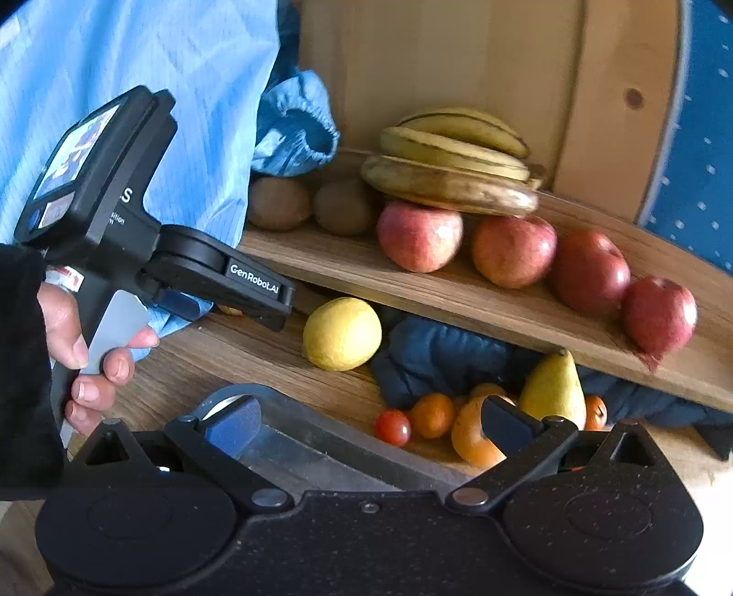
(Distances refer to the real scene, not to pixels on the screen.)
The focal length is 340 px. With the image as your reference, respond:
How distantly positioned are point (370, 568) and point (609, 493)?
0.05 metres

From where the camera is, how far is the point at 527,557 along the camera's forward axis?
3.8cm

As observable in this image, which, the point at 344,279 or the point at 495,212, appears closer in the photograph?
the point at 495,212

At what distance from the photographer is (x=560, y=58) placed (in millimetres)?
189

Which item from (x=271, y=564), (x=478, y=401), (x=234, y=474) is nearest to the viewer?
(x=271, y=564)

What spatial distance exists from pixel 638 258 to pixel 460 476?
245 millimetres

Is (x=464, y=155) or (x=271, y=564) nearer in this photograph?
(x=271, y=564)

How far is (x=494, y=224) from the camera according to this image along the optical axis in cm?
23.2

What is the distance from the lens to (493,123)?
23.3 centimetres

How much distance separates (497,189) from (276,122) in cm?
19.1

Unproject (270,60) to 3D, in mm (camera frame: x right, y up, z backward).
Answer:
(-91, 232, -236)

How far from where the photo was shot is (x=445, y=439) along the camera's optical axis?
8.54 inches

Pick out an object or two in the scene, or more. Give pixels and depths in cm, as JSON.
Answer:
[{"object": "orange fruit", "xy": [472, 436], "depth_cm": 19.3}, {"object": "small tomato", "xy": [393, 427], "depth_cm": 20.8}, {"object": "yellow lemon", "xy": [341, 333], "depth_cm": 24.5}, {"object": "dark blue cloth", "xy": [435, 358], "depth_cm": 24.1}, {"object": "pear", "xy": [552, 390], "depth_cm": 19.2}, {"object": "two-level wooden shelf", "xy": [458, 298], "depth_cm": 24.0}]

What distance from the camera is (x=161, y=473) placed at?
56 millimetres

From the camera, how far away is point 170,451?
7.3 cm

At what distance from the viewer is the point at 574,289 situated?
22.6 centimetres

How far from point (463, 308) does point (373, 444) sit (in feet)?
0.36

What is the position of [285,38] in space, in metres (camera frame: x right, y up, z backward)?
(-0.086, 0.280, -0.253)
